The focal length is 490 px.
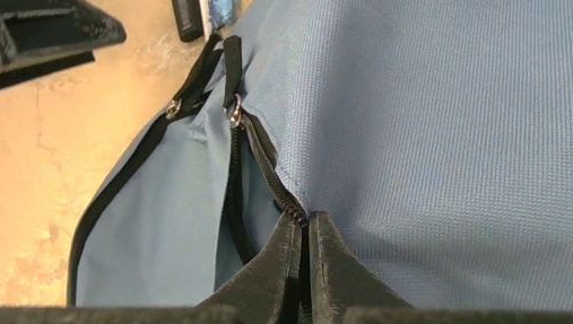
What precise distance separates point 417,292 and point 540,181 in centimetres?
6.8

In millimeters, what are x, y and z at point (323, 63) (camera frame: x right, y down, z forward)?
(15, -39, 195)

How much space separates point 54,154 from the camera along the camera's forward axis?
1.585ft

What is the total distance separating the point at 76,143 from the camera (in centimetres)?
47.1

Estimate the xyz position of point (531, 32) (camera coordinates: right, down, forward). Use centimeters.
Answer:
(10.9, -5.8, 21.2)

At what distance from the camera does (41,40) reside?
286mm

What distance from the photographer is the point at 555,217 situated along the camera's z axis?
0.590ft

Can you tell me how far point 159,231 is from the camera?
0.31m

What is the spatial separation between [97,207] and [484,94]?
24.5 centimetres

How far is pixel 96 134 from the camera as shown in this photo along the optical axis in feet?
1.51

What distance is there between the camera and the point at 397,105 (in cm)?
20.9

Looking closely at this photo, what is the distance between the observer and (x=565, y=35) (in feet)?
0.68

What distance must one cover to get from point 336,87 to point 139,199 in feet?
0.58

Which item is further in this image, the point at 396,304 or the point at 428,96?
the point at 428,96

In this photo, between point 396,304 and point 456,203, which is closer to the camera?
point 396,304

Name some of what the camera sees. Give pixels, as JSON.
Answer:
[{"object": "black zipper", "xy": [262, 159]}]

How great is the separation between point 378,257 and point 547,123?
3.44 inches
